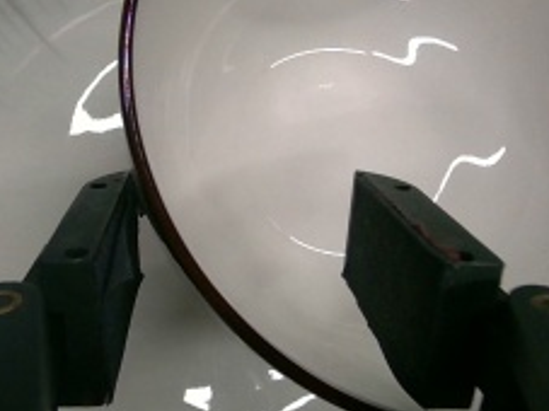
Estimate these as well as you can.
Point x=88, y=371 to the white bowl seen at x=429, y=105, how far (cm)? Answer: 12.2 centimetres
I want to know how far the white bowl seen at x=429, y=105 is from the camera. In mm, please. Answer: 157 millimetres
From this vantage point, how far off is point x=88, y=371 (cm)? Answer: 7.1 centimetres
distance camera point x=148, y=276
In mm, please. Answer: 135 millimetres
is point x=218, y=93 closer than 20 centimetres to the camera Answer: Yes
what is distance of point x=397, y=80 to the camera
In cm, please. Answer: 15.6 centimetres
